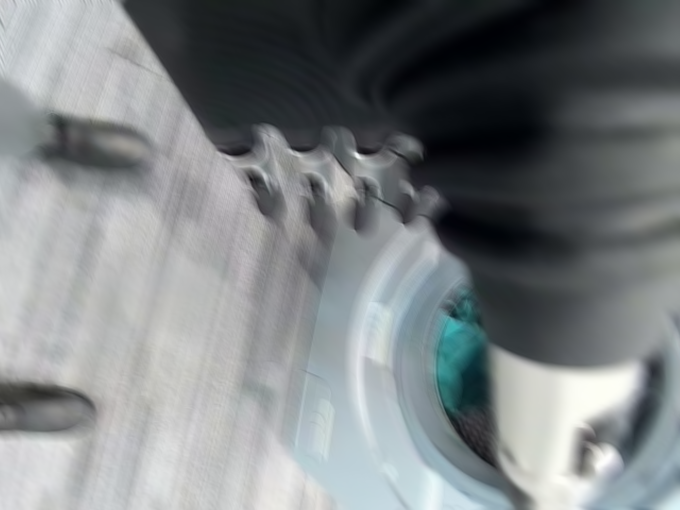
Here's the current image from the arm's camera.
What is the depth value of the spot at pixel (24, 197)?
0.455 metres
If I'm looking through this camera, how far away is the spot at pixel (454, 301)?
0.500 metres
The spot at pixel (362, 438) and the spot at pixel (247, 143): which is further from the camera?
The spot at pixel (362, 438)
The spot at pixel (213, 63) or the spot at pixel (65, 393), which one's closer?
The spot at pixel (213, 63)
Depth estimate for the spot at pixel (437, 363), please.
0.518 metres
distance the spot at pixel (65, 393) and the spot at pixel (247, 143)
0.554 metres
